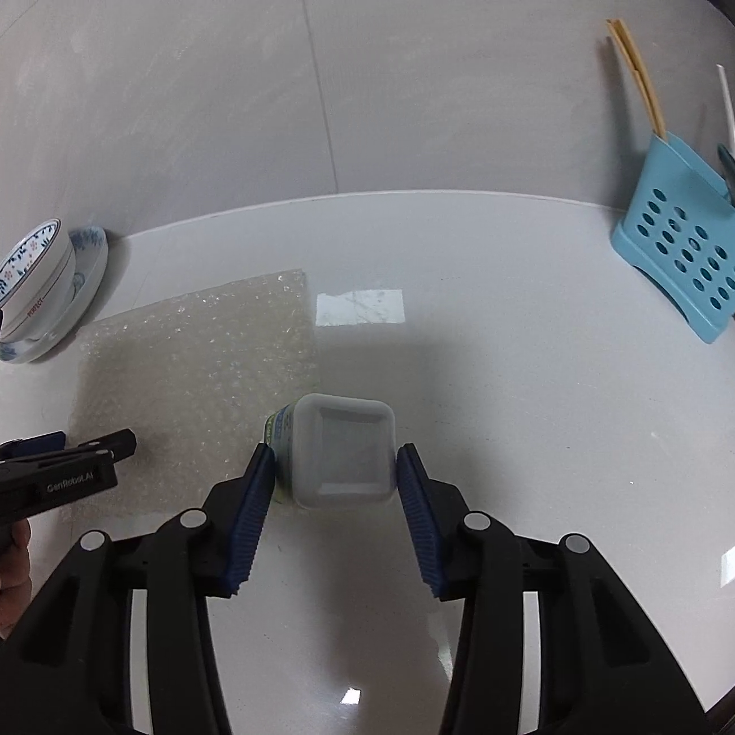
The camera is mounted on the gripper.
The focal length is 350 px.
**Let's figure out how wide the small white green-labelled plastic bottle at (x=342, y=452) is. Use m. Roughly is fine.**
0.04 m

